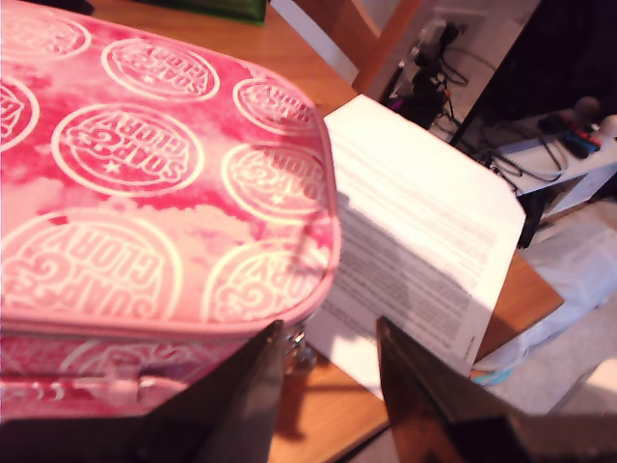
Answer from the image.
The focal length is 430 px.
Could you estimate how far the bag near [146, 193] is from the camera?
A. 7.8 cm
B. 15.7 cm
B.
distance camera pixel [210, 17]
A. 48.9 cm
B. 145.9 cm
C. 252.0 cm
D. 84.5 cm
A.
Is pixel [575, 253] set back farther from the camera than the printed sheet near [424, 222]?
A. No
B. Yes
B.
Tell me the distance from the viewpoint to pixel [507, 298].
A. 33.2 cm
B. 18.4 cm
A.
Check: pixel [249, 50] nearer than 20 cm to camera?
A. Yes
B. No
B.
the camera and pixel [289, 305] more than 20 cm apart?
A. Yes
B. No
B.
